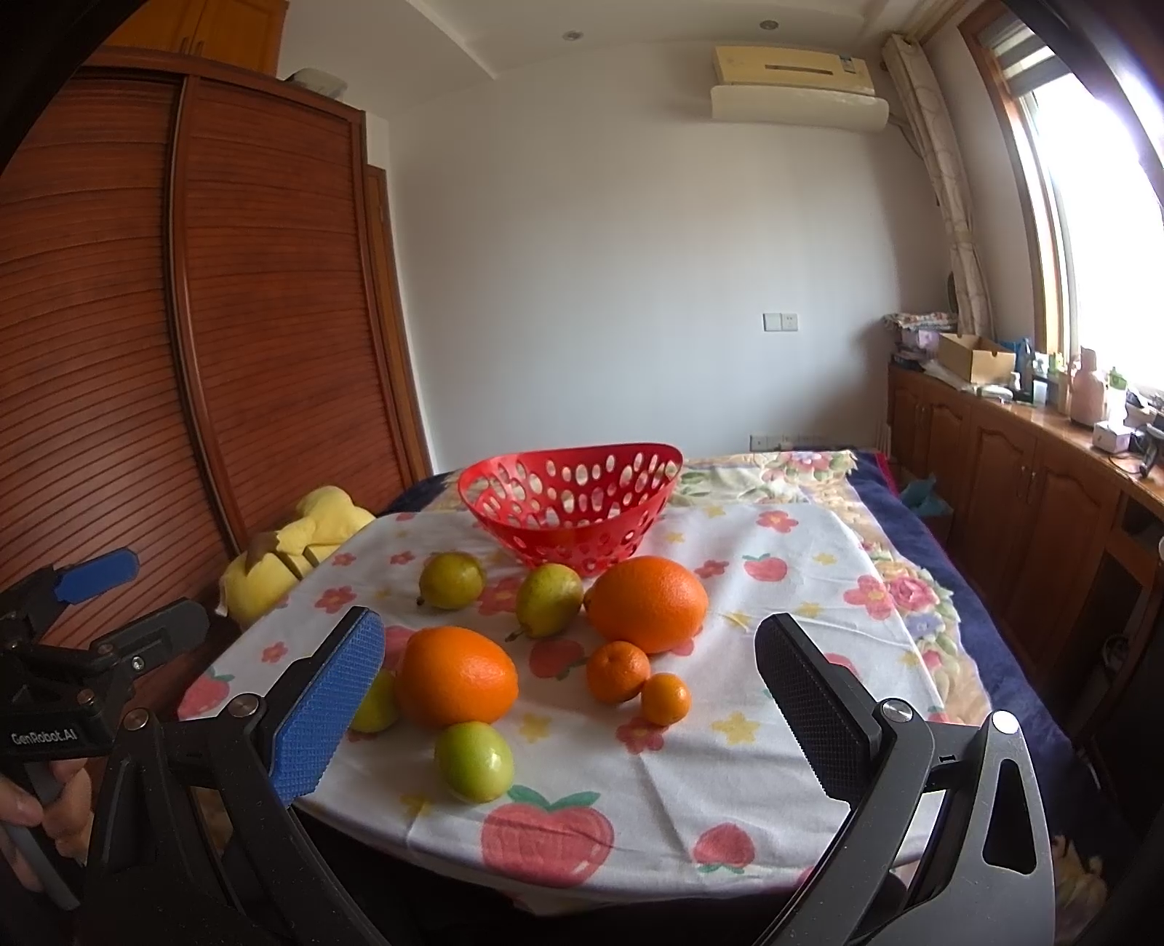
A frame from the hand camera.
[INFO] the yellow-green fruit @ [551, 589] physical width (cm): 5.2
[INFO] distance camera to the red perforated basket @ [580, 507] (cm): 58.1
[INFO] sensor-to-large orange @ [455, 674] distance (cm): 25.9
